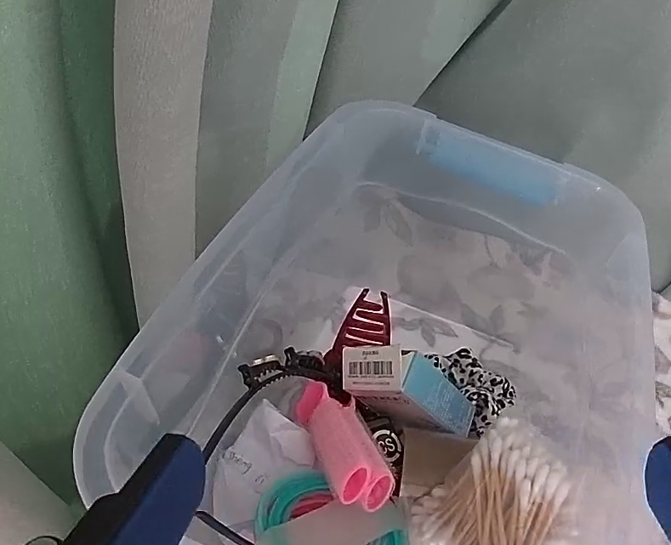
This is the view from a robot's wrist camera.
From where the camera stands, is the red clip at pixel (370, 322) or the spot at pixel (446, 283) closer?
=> red clip at pixel (370, 322)
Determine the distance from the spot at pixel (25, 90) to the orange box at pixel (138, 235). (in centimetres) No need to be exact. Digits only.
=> No orange box in view
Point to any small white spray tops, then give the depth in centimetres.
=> Can't see any small white spray tops
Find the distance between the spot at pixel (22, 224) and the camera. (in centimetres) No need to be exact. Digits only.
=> 26
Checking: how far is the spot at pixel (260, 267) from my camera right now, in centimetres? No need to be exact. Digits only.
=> 25
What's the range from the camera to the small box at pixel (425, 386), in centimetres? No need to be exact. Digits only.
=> 27
